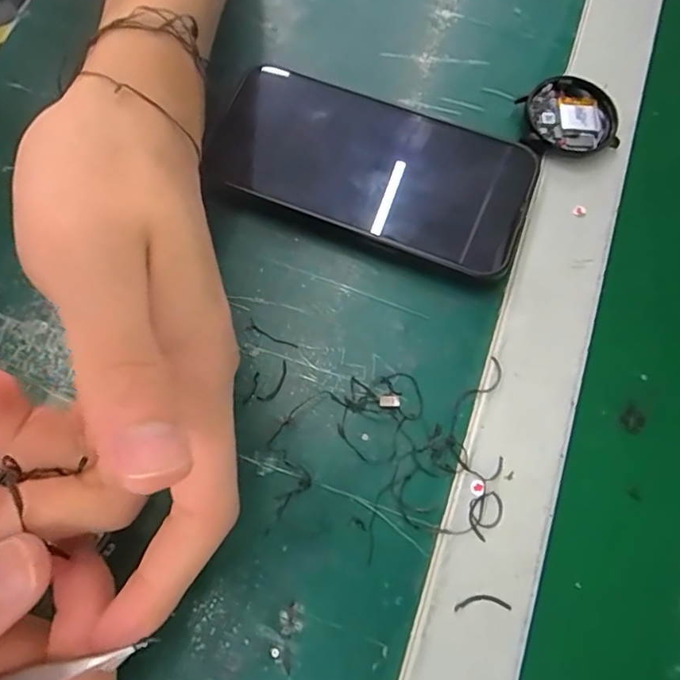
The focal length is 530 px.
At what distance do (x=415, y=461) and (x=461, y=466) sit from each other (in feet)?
0.060

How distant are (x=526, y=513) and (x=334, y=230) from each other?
14.2 centimetres

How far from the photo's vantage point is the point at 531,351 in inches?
9.20

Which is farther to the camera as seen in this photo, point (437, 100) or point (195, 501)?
point (437, 100)

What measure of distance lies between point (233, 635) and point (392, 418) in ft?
0.325

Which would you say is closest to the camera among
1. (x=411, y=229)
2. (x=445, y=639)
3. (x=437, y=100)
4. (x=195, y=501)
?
(x=195, y=501)

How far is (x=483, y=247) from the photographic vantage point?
230mm

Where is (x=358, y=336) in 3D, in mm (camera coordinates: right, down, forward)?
(8, -2, 231)

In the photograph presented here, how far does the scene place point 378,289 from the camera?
239mm

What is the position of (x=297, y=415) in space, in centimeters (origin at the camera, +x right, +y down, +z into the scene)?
(-1.7, 3.1, 21.9)

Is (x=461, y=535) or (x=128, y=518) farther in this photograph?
(x=461, y=535)

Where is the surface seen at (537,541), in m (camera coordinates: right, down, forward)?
(0.076, 0.077, 0.205)

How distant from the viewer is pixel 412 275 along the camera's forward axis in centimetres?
24.2

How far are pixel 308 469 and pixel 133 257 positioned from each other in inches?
4.53

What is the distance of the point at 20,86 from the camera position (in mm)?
269

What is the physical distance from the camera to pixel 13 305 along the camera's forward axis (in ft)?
0.757

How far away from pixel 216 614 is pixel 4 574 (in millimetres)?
86

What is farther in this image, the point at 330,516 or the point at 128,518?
the point at 330,516

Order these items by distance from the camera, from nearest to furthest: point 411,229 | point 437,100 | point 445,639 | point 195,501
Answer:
point 195,501, point 445,639, point 411,229, point 437,100

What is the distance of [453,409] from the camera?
22.2 centimetres

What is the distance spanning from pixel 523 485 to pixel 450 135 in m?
0.161

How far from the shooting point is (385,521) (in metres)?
0.208

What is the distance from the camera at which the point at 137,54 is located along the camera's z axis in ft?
0.525
